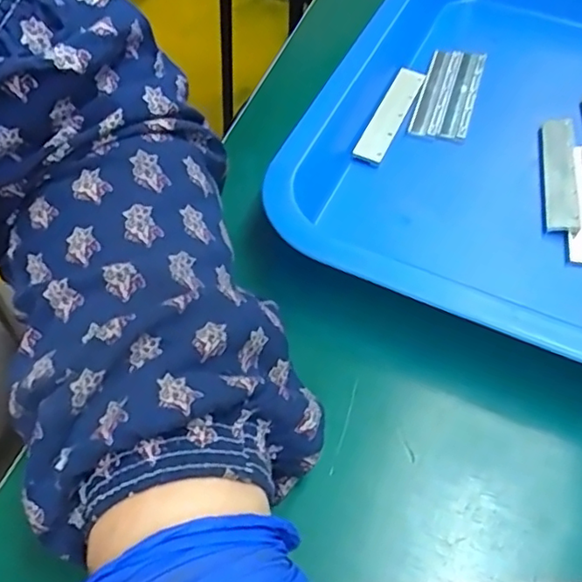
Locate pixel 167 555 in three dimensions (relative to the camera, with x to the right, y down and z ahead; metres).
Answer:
(-0.033, 0.070, 0.163)

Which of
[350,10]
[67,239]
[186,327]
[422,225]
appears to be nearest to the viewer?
[186,327]

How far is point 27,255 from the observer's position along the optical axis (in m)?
0.238

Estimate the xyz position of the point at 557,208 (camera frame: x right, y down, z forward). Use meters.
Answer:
(0.135, -0.042, 0.310)

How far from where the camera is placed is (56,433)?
18.4 centimetres

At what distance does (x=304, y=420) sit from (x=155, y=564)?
69 mm

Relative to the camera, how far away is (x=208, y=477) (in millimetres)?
180

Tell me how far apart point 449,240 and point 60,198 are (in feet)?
0.615

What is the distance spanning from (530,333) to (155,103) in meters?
0.180

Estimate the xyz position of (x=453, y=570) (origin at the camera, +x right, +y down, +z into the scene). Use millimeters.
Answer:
(59, 102, 224)

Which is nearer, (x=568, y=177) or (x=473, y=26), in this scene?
(x=568, y=177)

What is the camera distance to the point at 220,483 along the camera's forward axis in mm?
183

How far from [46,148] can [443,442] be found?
0.196 meters

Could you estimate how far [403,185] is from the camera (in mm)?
330

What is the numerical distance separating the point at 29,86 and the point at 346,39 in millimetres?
1011

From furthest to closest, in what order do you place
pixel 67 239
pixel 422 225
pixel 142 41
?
1. pixel 422 225
2. pixel 142 41
3. pixel 67 239

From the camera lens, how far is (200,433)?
0.186 meters

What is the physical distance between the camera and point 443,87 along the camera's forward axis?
375mm

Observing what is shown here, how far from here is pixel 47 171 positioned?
24.0 centimetres

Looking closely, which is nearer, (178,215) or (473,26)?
(178,215)

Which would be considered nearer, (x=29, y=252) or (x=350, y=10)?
(x=29, y=252)

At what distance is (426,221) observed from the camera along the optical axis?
318 millimetres
